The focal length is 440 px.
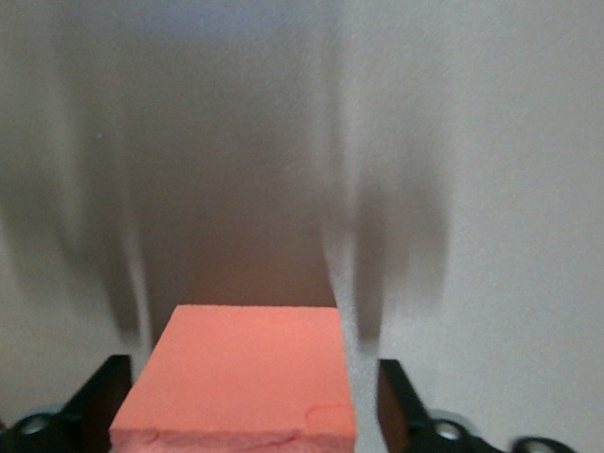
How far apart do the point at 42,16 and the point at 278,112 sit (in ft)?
0.26

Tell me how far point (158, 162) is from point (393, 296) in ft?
0.31

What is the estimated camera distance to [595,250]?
6.07 inches

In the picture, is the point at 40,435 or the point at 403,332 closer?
the point at 40,435

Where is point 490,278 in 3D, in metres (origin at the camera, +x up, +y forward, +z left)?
(-0.018, 0.156, -0.066)

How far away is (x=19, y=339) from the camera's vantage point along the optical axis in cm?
16.1

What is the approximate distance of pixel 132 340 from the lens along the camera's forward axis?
162mm

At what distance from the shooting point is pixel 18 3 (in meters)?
0.13

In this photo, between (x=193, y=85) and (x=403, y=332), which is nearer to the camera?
(x=193, y=85)

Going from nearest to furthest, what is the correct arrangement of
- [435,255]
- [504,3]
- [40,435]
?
[40,435] → [504,3] → [435,255]

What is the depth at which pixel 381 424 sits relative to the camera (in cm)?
14.7

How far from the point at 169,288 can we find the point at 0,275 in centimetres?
6.2

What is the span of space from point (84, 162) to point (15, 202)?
0.03m

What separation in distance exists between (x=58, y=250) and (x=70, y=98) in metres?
0.05

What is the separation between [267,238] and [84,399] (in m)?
0.07

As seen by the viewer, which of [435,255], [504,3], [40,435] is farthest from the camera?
[435,255]

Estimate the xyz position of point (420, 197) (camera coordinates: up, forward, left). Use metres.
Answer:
(0.010, 0.147, -0.040)

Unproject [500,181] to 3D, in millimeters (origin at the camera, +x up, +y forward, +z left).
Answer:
(15, 146, -65)

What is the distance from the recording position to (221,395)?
112mm

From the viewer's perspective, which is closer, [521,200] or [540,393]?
[521,200]

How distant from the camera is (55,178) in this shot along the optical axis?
0.14m

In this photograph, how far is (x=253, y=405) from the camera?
109 millimetres

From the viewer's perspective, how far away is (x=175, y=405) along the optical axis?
107 mm
